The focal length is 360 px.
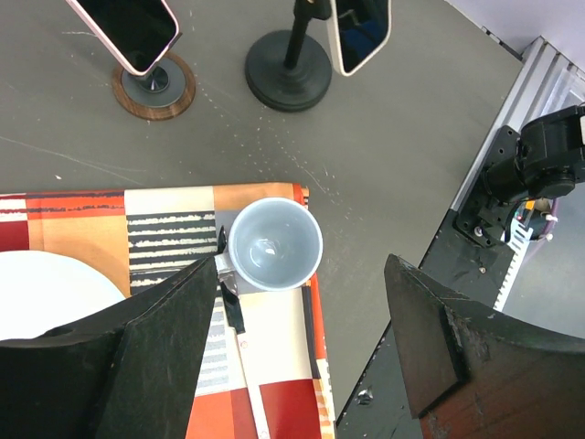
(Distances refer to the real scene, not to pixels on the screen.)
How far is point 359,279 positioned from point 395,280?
0.314 m

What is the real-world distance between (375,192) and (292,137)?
129 mm

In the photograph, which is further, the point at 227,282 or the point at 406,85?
the point at 406,85

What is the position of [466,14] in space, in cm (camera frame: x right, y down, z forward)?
(29.9, -36.3, 62.3)

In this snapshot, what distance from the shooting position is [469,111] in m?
0.544

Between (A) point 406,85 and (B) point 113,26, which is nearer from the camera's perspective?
(B) point 113,26

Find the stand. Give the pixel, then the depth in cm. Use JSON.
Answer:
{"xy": [288, 71], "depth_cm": 45.8}

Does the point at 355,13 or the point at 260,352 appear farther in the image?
the point at 260,352

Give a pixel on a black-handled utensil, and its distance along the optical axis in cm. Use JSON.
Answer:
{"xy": [230, 306], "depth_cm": 38.8}

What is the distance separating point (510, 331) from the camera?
73 mm

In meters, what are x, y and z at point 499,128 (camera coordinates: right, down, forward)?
(0.314, -0.142, 0.549)

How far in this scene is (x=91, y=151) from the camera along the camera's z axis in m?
0.393

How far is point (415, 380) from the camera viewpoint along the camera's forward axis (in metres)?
0.108

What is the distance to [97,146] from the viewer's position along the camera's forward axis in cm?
39.6

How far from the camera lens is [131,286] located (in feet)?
1.201

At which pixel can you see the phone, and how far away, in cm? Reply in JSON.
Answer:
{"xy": [361, 32], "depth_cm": 32.1}

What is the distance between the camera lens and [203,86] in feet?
1.456

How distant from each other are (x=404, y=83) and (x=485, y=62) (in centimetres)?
16.8

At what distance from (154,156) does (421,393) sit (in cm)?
38.6

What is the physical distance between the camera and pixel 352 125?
48.5 cm
